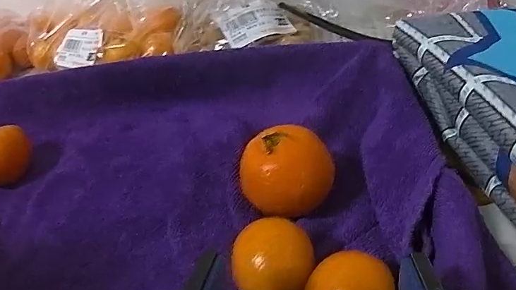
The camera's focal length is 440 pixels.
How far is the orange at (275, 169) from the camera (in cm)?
19.5
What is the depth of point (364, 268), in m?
0.141
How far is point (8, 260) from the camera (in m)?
0.181
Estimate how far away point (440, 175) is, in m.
0.170
